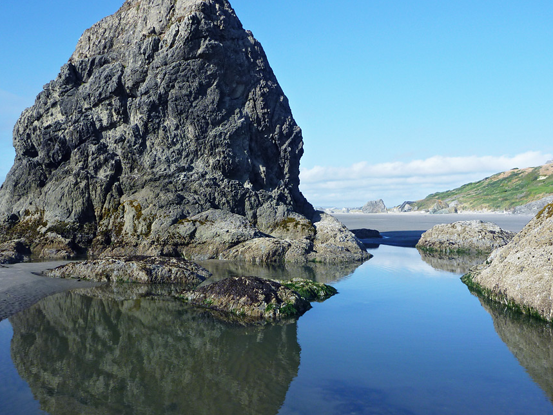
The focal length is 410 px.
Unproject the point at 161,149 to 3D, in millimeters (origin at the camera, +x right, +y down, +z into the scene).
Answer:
(-9518, -4813, 34285)

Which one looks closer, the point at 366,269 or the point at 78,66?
the point at 366,269

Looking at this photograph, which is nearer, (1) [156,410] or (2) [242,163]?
(1) [156,410]

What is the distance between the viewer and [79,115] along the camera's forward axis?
35.5 meters

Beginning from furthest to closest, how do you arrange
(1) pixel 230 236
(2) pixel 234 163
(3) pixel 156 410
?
(2) pixel 234 163 → (1) pixel 230 236 → (3) pixel 156 410

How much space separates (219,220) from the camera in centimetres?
3160

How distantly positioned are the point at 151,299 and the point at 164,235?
15319mm

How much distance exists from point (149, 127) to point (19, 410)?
29.7 meters

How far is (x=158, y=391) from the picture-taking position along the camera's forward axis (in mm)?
7947

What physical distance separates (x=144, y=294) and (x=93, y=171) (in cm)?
2096

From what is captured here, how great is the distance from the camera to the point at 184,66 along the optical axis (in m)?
34.0

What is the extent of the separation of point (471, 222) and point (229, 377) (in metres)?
32.1

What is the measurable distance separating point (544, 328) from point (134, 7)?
134ft

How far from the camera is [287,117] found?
42.6m

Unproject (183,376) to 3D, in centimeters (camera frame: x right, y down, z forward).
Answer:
(-199, 359, 872)

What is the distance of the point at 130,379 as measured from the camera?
28.0 feet

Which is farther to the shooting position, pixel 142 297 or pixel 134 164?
pixel 134 164

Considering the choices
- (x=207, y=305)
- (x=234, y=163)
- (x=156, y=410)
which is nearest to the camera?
(x=156, y=410)

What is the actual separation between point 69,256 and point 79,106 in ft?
47.6

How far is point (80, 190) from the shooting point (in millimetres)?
33788

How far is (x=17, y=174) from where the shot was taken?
119ft

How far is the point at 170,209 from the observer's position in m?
32.2

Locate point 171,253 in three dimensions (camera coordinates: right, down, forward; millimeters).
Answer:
(-7450, 3268, 29114)
